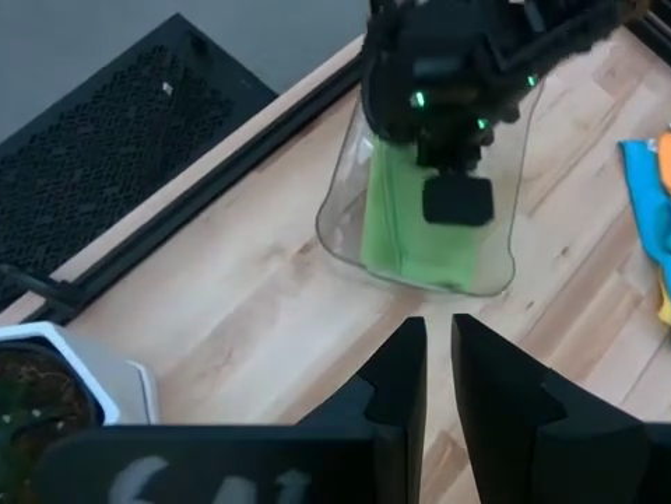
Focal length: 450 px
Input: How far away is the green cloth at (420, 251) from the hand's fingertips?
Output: Roughly 360 mm.
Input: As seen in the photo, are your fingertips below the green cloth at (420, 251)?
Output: Yes.
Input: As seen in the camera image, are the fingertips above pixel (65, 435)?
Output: Yes.
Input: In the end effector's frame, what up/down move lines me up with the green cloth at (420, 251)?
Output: Down: 98 mm.
